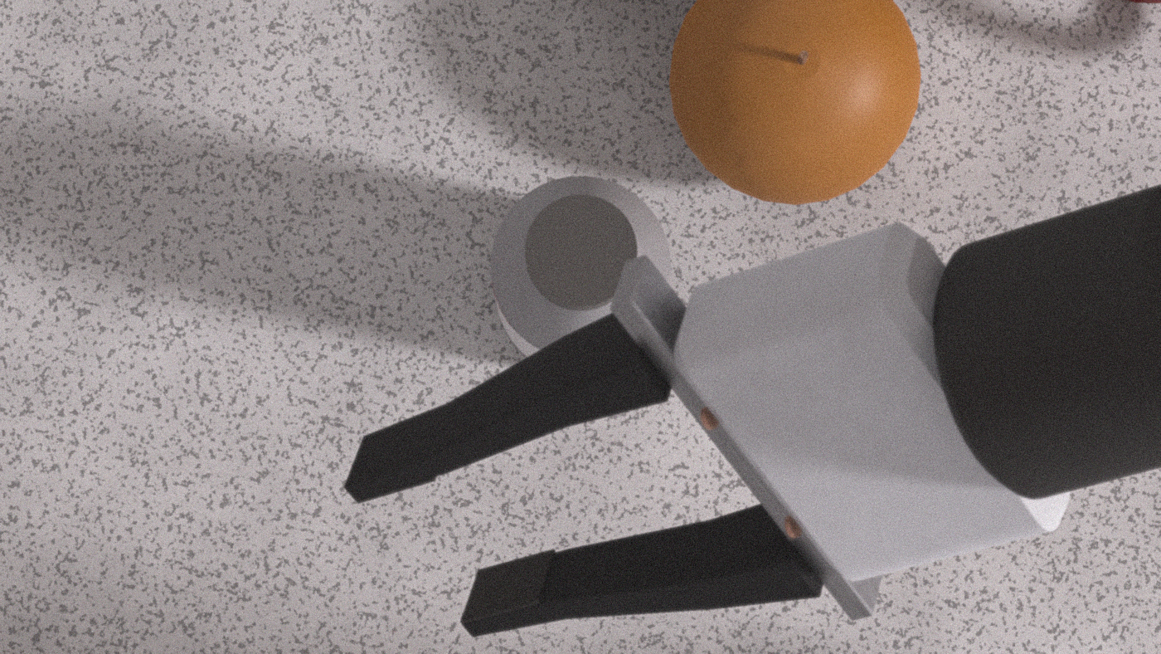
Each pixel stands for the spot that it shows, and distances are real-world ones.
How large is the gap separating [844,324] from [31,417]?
43.4 centimetres

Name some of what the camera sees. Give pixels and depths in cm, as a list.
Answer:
- bottle (569,256): 96.7 cm

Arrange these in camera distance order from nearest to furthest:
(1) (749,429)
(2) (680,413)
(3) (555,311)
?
(1) (749,429), (3) (555,311), (2) (680,413)

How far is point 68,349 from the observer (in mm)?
1095

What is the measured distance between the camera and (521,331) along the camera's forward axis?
39.56 inches

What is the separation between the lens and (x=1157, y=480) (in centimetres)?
109.3

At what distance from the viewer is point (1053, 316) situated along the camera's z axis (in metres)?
0.699

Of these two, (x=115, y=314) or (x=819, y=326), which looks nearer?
(x=819, y=326)

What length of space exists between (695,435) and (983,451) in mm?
383

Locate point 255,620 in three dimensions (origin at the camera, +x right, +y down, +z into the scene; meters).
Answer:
(-0.097, 0.088, 1.088)

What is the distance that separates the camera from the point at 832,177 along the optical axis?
41.31 inches

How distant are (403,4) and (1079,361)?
0.447 metres

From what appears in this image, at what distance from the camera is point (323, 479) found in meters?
1.092

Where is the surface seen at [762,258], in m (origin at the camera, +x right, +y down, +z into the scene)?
(0.055, -0.021, 1.098)

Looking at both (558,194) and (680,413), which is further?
(680,413)

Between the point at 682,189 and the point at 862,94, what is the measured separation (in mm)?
83

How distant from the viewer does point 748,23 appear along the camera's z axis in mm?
1039

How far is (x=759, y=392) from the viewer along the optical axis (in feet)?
2.417
